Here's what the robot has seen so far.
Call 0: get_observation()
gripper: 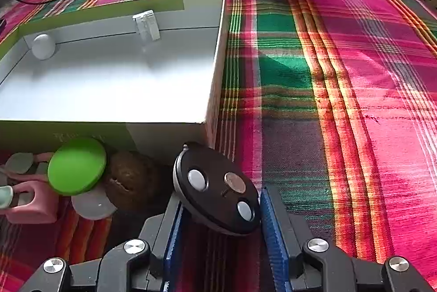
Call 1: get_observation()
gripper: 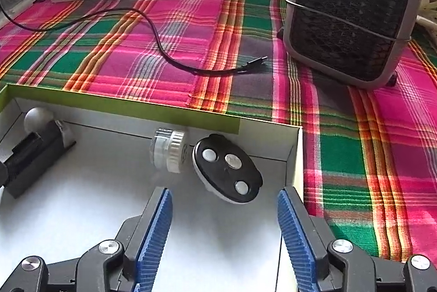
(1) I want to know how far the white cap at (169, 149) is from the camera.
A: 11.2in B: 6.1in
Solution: B
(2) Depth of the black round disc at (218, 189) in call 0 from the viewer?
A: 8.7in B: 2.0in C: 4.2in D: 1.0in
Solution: C
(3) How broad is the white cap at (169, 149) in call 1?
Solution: 0.8in.
